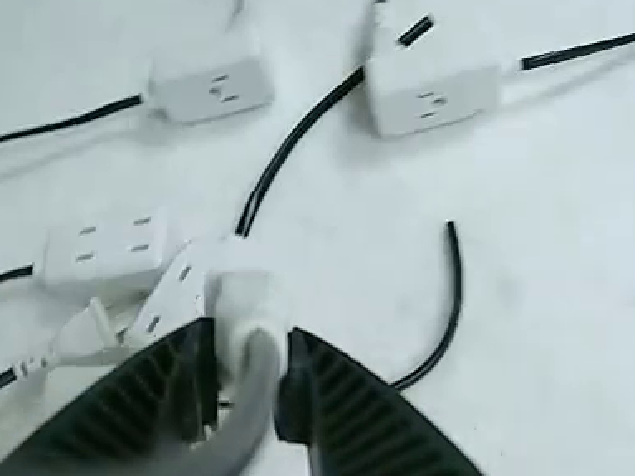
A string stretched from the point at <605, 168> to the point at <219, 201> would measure 146 mm.
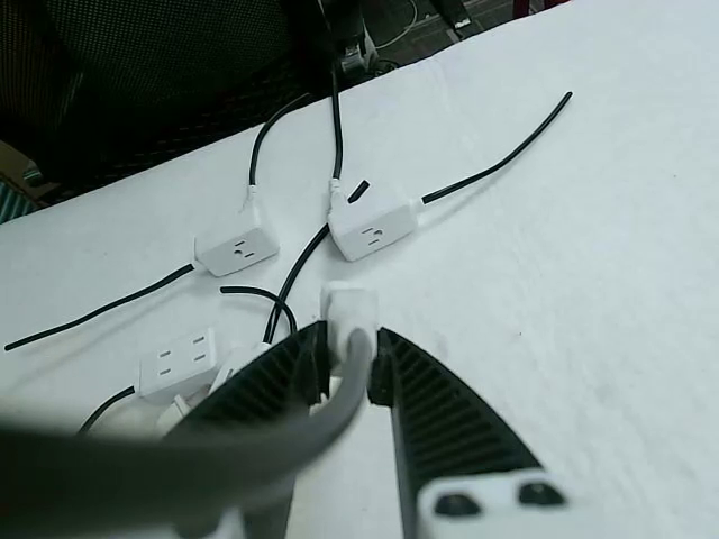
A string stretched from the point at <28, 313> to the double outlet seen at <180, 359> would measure 182 mm.
